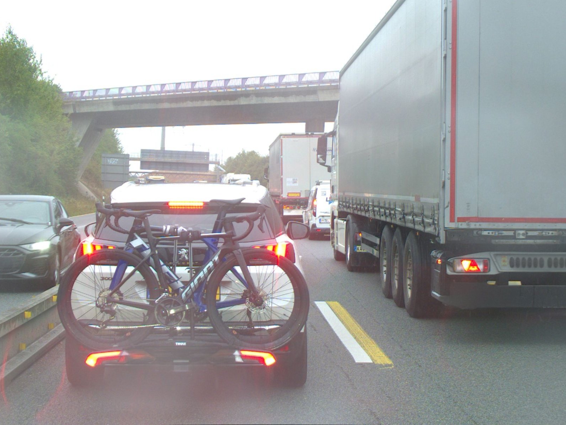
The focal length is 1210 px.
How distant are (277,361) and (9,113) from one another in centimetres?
5966

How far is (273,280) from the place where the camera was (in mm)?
8496

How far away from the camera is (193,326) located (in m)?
7.86

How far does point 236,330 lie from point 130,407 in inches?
34.9

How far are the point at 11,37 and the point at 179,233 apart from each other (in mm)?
70182

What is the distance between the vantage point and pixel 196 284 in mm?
8084

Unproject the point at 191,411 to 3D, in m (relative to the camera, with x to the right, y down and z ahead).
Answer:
(-0.58, 1.26, 7.76)

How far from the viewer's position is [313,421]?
7.83 meters

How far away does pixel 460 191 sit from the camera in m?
11.3

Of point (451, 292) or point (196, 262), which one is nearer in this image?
point (196, 262)

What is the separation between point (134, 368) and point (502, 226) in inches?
192

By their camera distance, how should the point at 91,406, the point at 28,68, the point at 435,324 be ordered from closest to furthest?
the point at 91,406, the point at 435,324, the point at 28,68

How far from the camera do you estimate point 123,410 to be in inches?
306

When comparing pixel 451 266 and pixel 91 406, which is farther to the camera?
pixel 451 266

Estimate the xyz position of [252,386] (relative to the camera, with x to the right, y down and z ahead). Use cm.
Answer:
(-19, 111, 777)

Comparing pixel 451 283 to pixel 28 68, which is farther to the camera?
pixel 28 68

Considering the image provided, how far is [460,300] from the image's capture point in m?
11.7

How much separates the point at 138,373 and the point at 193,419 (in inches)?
18.1

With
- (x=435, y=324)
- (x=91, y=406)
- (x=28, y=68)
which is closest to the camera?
(x=91, y=406)

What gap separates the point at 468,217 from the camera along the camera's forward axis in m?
11.6

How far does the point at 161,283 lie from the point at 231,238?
55 centimetres

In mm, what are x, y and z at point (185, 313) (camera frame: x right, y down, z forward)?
(-634, 654, 7877)

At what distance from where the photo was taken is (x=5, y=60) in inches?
2959
